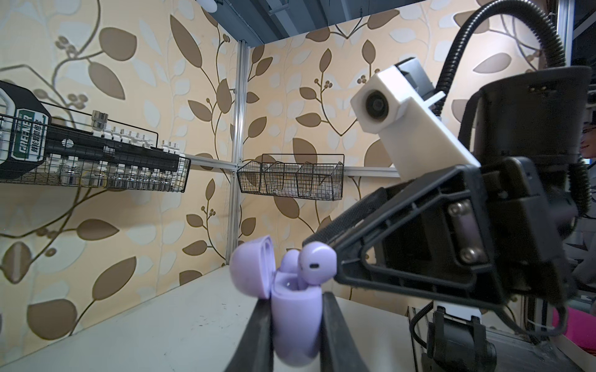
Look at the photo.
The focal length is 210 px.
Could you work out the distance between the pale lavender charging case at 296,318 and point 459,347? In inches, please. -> Approx. 16 in
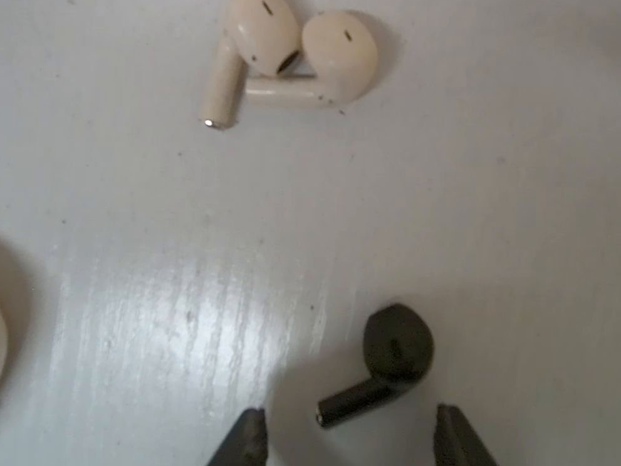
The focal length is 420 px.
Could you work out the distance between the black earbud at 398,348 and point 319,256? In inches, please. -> Approx. 1 in
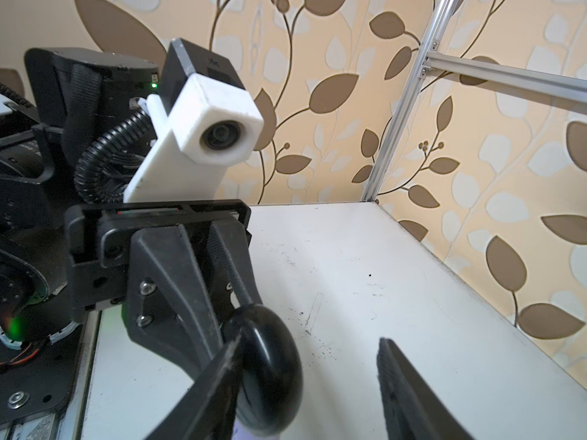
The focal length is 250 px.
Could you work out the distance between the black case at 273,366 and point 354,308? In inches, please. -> Approx. 15 in
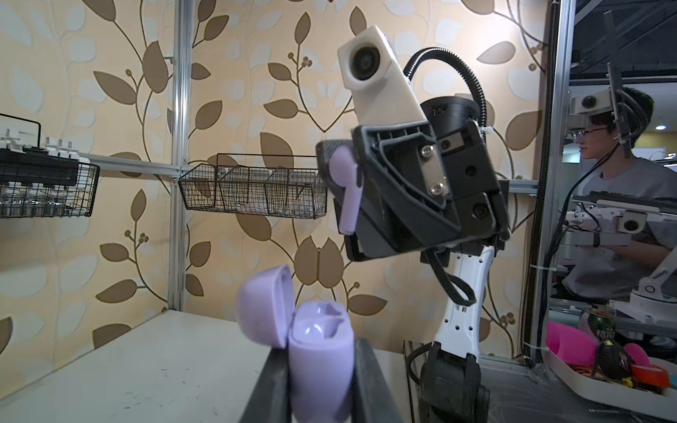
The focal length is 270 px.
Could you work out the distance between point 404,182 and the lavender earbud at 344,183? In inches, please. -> Approx. 1 in
